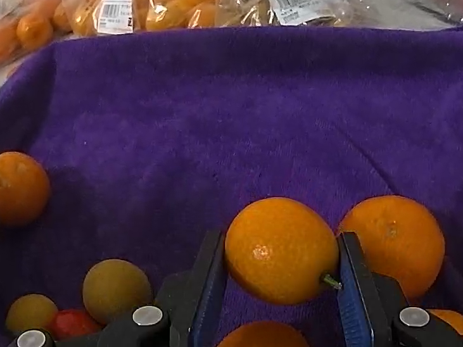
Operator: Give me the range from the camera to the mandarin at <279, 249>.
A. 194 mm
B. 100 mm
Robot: B.
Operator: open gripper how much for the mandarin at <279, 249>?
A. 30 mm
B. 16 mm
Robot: A.
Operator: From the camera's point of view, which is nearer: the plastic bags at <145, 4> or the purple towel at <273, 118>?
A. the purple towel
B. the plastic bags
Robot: A.
